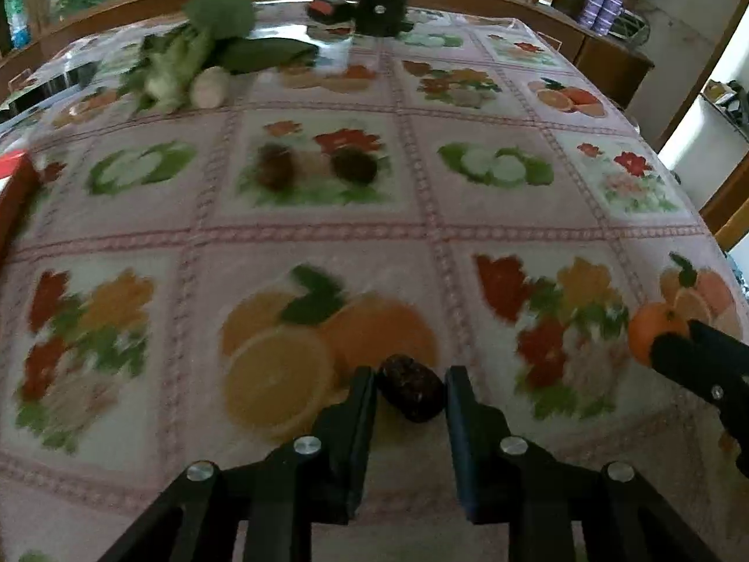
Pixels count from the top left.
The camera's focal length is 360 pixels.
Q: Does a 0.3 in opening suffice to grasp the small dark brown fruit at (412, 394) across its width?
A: No
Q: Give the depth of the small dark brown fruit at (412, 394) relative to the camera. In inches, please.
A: About 4 in
